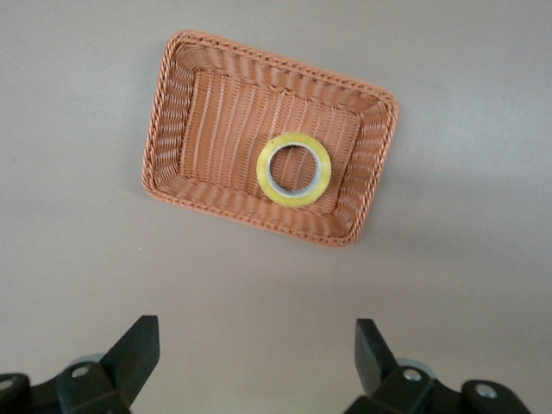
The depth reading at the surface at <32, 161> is 0.55 m.
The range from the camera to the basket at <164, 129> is 0.50 m.
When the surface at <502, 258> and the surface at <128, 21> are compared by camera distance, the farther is the surface at <502, 258>.
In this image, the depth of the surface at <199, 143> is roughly 0.54 m.
